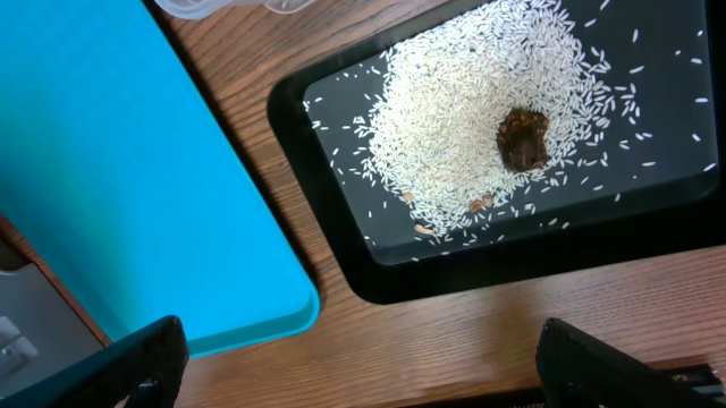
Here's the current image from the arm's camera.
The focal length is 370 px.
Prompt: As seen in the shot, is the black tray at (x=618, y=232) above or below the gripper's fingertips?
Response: Above

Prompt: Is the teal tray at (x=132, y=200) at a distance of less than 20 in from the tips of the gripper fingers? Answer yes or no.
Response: Yes

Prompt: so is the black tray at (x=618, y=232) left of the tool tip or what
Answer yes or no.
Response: No

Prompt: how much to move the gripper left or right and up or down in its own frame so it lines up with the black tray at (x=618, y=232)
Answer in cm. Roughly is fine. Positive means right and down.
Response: (18, 6)

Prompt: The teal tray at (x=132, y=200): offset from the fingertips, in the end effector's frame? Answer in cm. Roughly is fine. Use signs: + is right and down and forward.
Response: (-23, 8, 26)

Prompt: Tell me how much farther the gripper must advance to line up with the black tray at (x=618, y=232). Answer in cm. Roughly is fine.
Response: 16

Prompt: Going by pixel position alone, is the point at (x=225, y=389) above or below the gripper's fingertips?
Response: Below

